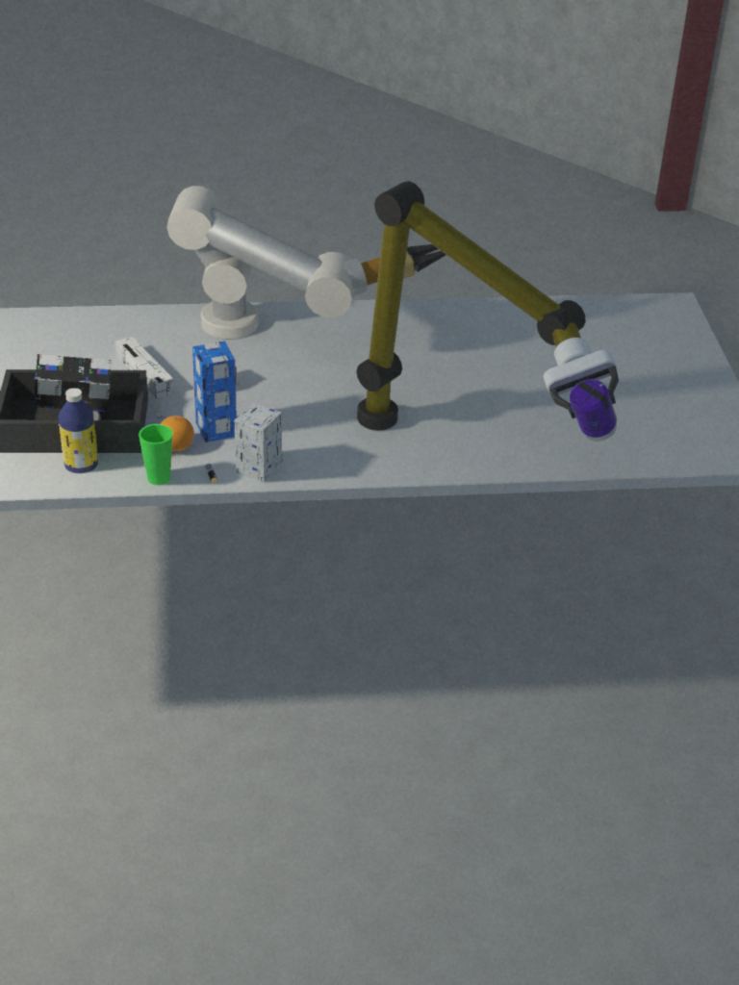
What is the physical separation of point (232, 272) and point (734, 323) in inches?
80.94

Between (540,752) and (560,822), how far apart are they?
0.199 meters

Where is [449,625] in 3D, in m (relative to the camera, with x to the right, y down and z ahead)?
(0.196, 0.325, 3.701)

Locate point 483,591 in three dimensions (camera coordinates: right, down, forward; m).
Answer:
(0.286, 0.247, 3.805)

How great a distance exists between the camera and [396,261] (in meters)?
3.000

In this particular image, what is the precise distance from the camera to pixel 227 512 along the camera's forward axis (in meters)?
4.017

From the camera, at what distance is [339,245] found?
16.936 feet

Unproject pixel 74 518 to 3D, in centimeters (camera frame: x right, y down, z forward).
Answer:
(-77.3, 6.9, 397.5)

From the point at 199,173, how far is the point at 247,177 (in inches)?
7.01

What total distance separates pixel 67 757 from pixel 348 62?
12.381ft

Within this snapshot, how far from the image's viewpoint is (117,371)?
326.6cm

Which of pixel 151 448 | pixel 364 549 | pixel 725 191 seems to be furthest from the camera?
pixel 725 191

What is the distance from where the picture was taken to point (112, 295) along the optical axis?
4859 mm

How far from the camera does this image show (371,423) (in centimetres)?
324.1

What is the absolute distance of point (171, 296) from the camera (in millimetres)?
4866

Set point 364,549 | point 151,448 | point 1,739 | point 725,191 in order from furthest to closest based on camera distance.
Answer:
point 725,191
point 364,549
point 1,739
point 151,448

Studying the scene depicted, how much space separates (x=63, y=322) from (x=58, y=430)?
1.690 feet

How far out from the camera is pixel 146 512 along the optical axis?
400.7 cm

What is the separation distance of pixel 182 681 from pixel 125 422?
2.336 feet

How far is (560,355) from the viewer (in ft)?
9.575

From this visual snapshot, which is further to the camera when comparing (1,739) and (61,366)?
(1,739)
